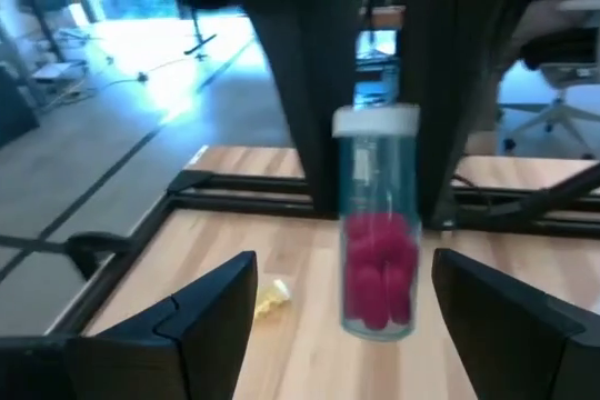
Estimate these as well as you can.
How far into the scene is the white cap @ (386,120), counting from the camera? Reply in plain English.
The range from the camera to the white cap @ (386,120) is 8.7 cm.
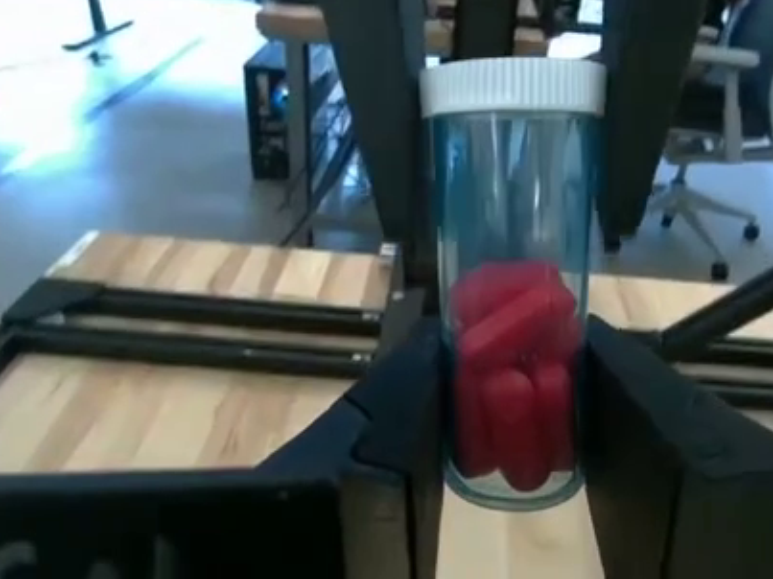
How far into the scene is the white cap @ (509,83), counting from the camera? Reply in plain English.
The range from the camera to the white cap @ (509,83) is 7.9 cm.
